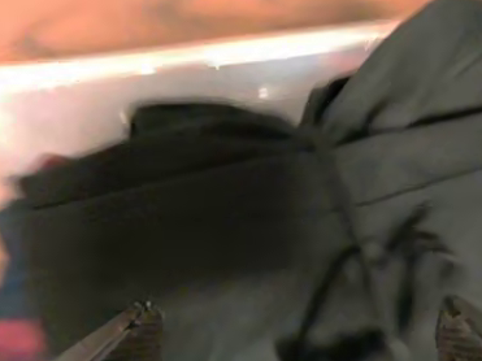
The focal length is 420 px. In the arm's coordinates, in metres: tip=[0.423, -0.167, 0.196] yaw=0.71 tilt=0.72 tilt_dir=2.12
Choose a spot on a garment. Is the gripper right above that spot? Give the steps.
Garment: pixel (204, 217)
Where the gripper would land: (260, 304)
Error right in the image: about -0.023 m
Error up in the image: about 0.033 m
Image right, in the arm's axes = (cos(yaw), sin(yaw)) = (cos(0.71), sin(0.71)) = (0.758, 0.652)
Image up, in the arm's axes = (-sin(yaw), cos(yaw)) = (-0.652, 0.758)
Move = error right * image right + error up * image up = -0.023 * (0.758, 0.652) + 0.033 * (-0.652, 0.758) = (-0.039, 0.010) m
Target = tip + move = (0.423, -0.167) + (-0.039, 0.010) = (0.384, -0.157) m
Distance to move = sqrt((-0.039)^2 + 0.010^2) = 0.040 m
Lined up (within 0.02 m)? 0.040 >= 0.02, so no
